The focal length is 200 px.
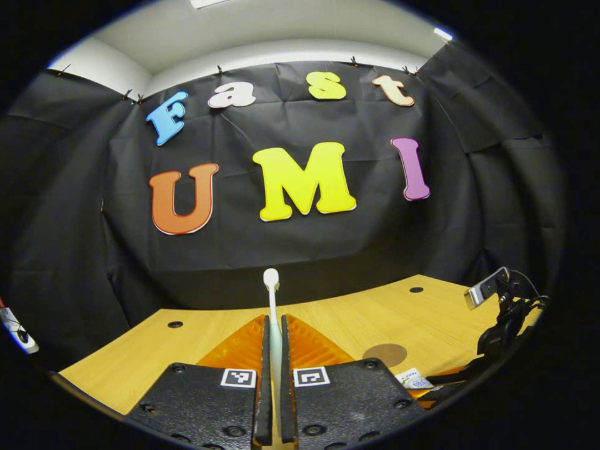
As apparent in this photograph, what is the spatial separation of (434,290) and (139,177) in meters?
1.198

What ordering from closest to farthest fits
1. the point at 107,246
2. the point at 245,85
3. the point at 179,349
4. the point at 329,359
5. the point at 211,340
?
the point at 329,359 < the point at 179,349 < the point at 211,340 < the point at 107,246 < the point at 245,85

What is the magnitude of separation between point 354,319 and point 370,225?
0.352 meters

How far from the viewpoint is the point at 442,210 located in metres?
0.646

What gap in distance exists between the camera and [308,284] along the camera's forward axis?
2.050 ft

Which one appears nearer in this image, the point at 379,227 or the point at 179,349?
the point at 179,349

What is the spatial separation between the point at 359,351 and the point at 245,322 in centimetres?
34.0

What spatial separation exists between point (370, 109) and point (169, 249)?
1052mm

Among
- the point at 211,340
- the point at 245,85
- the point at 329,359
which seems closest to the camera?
the point at 329,359

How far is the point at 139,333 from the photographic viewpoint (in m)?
0.354

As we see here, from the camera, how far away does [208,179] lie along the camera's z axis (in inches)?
25.21

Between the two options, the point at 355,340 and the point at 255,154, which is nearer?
the point at 355,340

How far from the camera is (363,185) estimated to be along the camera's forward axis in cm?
67.0

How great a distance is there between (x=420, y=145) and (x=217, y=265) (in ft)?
3.159

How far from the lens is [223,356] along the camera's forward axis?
7.0cm

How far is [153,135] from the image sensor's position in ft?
2.079

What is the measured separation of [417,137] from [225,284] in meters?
1.012

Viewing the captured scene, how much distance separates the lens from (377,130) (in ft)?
2.298

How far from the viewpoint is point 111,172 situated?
57.3cm

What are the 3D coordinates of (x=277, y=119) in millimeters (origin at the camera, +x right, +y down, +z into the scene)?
(-74, -471, 682)

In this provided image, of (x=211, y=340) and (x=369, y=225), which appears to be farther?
(x=369, y=225)

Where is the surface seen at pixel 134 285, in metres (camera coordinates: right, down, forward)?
(-0.666, 0.278, 0.568)

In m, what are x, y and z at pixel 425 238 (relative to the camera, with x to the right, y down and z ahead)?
(0.491, 0.053, 0.663)
